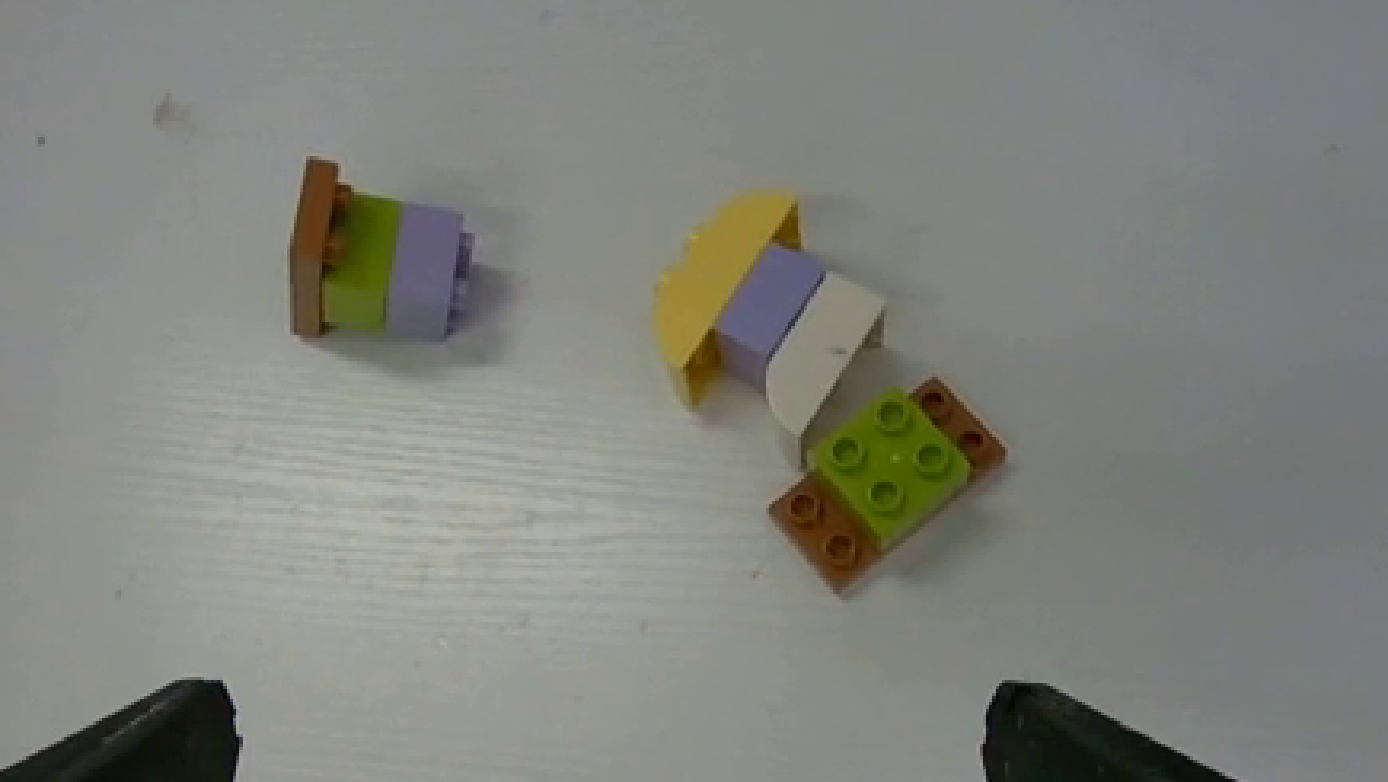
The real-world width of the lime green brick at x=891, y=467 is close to 0.03 m.
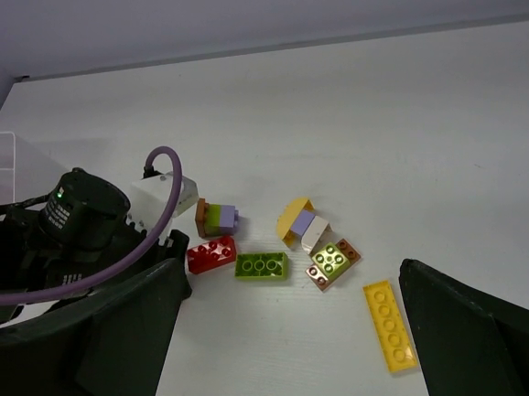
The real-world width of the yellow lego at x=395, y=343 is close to 0.03 m.
